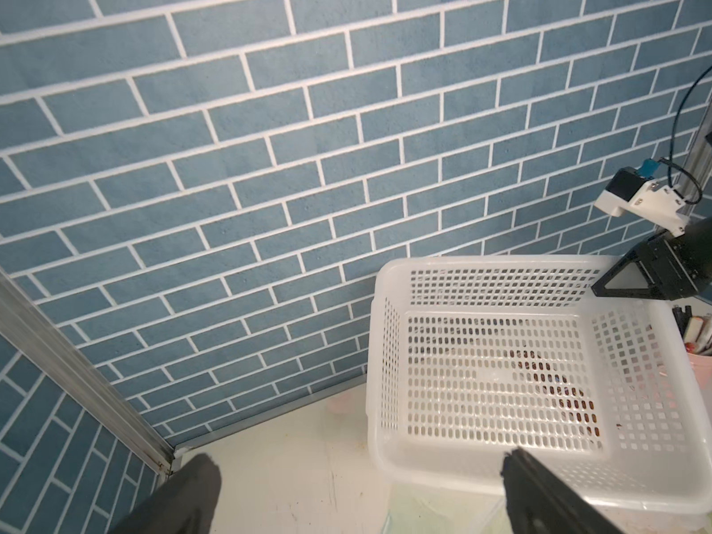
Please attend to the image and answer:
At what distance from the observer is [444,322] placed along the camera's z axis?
18.43 inches

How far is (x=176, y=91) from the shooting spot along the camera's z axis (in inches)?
13.88

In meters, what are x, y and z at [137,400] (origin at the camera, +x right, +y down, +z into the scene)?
(-0.391, 0.223, 0.526)

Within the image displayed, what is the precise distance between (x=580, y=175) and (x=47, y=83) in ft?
2.564

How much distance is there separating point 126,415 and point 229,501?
22.8 cm

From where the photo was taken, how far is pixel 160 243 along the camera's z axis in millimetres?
422

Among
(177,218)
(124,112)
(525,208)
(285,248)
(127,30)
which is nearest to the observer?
(127,30)

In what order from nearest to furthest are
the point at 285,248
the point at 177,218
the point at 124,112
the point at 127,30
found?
the point at 127,30 → the point at 124,112 → the point at 177,218 → the point at 285,248

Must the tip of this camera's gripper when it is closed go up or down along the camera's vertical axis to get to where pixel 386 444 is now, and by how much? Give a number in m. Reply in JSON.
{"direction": "down", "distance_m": 0.151}

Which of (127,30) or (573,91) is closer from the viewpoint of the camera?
(127,30)

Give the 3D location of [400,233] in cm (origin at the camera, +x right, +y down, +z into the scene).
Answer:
(7.6, -5.1, 51.9)

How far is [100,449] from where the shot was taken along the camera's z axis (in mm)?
469

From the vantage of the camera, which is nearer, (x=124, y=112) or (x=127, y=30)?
(x=127, y=30)

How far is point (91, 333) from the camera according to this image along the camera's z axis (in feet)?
1.480

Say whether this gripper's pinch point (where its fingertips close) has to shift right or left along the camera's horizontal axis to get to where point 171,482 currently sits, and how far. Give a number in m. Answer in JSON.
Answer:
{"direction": "left", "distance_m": 0.049}

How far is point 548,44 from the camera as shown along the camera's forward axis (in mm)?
440

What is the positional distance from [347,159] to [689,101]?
0.650 metres

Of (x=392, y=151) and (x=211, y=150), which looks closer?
(x=211, y=150)

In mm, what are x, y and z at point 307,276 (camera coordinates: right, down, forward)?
(-83, 17, 508)

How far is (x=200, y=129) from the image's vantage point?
37.5 centimetres

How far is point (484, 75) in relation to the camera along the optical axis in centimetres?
43.6

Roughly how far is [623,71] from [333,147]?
19.24 inches

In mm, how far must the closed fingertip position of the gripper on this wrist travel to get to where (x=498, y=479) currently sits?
307

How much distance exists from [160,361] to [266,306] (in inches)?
7.86

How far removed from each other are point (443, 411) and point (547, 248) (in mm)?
422

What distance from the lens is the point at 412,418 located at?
1.380 ft

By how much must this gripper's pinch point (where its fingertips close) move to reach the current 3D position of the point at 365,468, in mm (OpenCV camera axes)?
(14, 259, 389)
